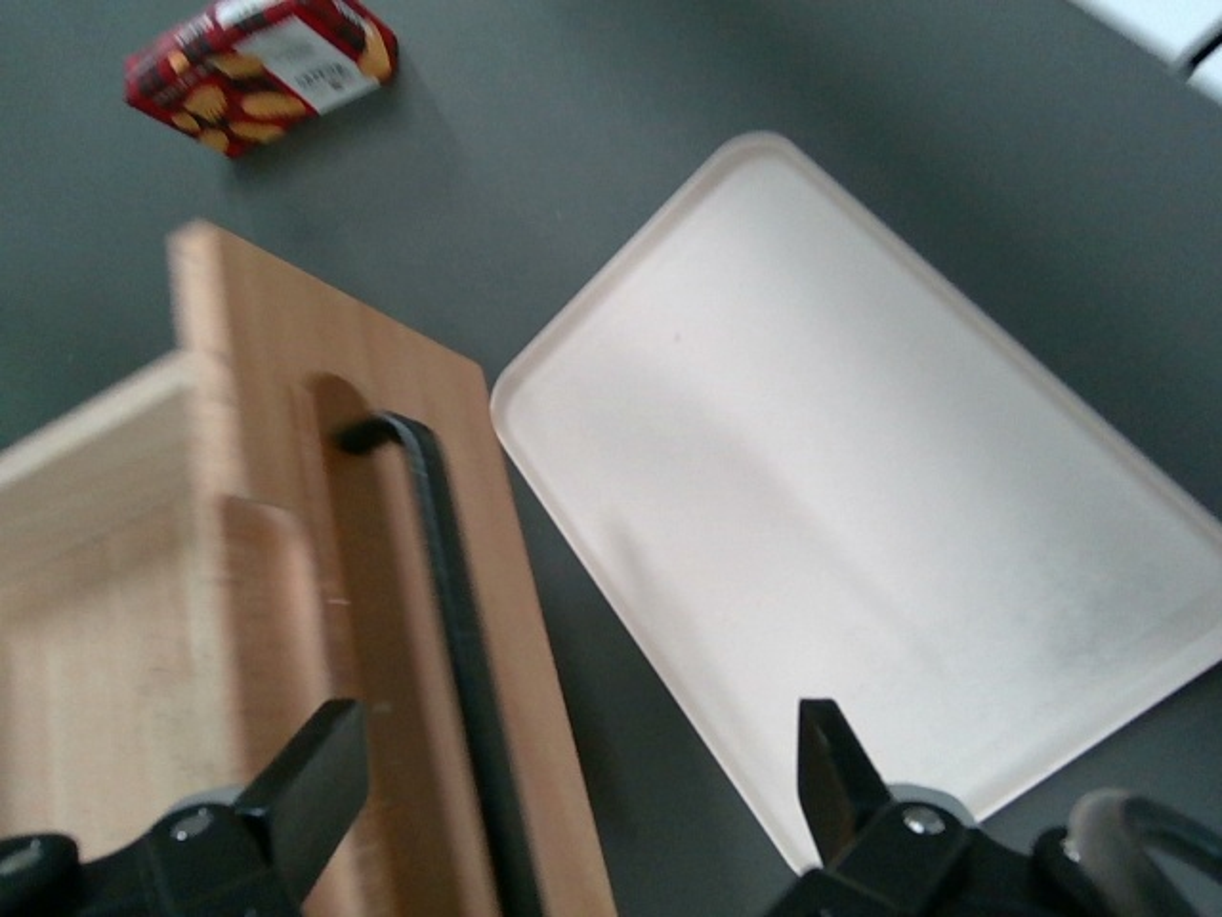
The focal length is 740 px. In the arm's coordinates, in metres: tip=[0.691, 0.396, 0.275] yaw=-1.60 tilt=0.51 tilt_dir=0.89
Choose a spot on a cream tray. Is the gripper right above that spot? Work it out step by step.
Cream tray: at (858, 478)
Spot straight below the gripper: (817, 630)
Offset right in the image ≈ 0.028 m
Offset up in the image ≈ 0.084 m
Image right, in the arm's axes = (cos(yaw), sin(yaw)) = (cos(-1.60), sin(-1.60)) = (-0.029, -1.000)
Image up, in the arm's axes = (-sin(yaw), cos(yaw)) = (1.000, -0.029)
Move = offset right × image right + offset up × image up = 0.028 × (-0.029, -1.000) + 0.084 × (1.000, -0.029) = (0.083, -0.030) m
Target = tip + move = (0.691, 0.396) + (0.083, -0.030) = (0.774, 0.366) m
Length of the move = √(0.083² + (-0.030)²) = 0.088 m
Lined up (within 0.02 m)? 0.088 ≥ 0.02, so no
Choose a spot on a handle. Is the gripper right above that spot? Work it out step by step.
Handle: at (449, 593)
Spot straight below the gripper: (817, 630)
Offset right in the image ≈ -0.073 m
Offset up in the image ≈ 0.025 m
Image right, in the arm's axes = (cos(yaw), sin(yaw)) = (cos(-1.60), sin(-1.60)) = (-0.029, -1.000)
Image up, in the arm's axes = (-sin(yaw), cos(yaw)) = (1.000, -0.029)
Move = offset right × image right + offset up × image up = -0.073 × (-0.029, -1.000) + 0.025 × (1.000, -0.029) = (0.027, 0.072) m
Target = tip + move = (0.691, 0.396) + (0.027, 0.072) = (0.718, 0.468) m
Length of the move = √(0.027² + 0.072²) = 0.077 m
Lined up (within 0.02 m)? 0.077 ≥ 0.02, so no
